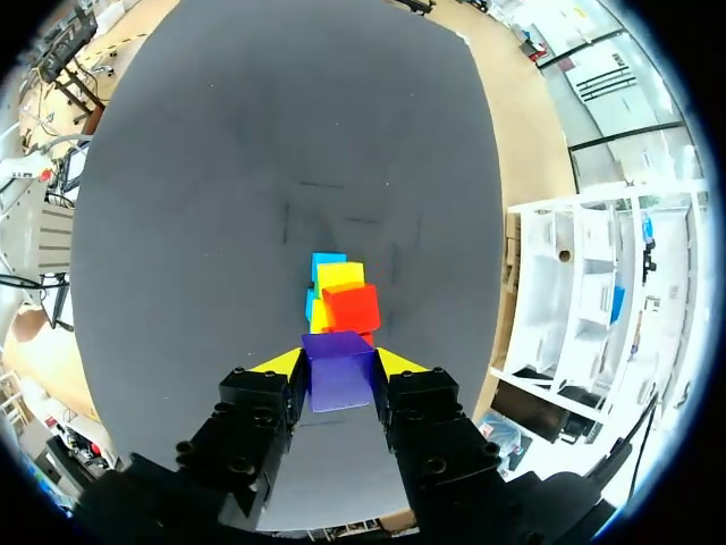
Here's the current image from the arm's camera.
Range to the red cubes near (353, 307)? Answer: 15.1 cm.
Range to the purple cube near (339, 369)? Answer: 9.5 cm.
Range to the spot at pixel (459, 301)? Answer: 31.7 cm.
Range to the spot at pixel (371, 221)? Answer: 27.6 cm.
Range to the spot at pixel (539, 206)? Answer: 105.6 cm.
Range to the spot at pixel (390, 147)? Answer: 28.0 cm.
